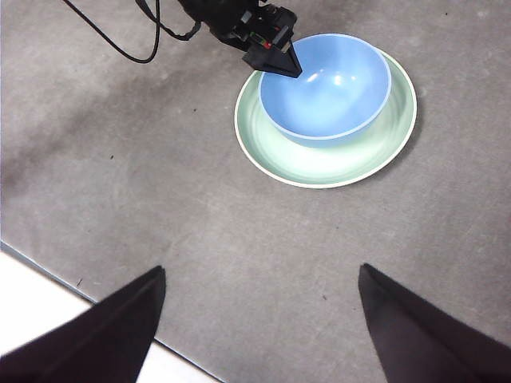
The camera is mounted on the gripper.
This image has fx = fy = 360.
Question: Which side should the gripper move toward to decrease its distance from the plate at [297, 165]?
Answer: right

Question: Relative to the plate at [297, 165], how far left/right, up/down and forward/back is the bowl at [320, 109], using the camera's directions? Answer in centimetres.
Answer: right: 3.0 centimetres, up: 6.8 centimetres, forward: 2.4 centimetres

